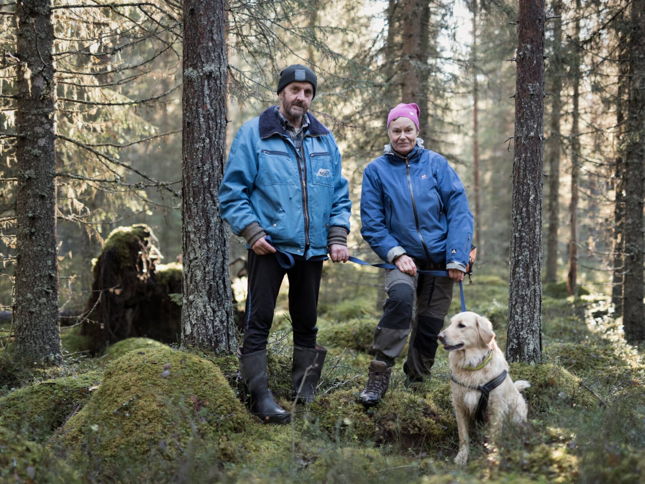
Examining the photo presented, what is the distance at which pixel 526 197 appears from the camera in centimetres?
523

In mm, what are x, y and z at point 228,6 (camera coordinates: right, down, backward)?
(-1149, -2889, -5664)

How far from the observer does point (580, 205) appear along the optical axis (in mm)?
32625

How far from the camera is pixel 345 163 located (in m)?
12.6

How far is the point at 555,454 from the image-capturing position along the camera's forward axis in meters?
2.88

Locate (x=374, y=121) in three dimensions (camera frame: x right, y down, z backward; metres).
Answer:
(1.48, -3.42, -13.13)

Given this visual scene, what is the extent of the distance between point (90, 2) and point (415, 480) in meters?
8.57

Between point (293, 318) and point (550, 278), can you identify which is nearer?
point (293, 318)

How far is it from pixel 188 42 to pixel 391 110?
7.36 feet

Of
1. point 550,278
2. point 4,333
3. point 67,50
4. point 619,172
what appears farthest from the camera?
point 550,278

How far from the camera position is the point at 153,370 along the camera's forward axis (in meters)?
4.02

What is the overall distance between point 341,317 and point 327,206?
8577mm

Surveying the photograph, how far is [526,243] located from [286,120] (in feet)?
9.97

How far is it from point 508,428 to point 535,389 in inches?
59.0

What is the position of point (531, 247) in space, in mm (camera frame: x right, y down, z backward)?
(2366, 66, -5230)

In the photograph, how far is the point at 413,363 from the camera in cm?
504

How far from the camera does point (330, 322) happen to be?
34.2ft

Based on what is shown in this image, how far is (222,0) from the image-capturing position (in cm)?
489

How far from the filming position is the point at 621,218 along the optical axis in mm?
10070

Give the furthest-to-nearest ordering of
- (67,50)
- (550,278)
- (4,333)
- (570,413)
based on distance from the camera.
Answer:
(550,278) → (4,333) → (67,50) → (570,413)

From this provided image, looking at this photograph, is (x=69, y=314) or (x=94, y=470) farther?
(x=69, y=314)

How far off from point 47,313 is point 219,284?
2.95 metres

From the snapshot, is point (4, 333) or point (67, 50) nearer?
point (67, 50)
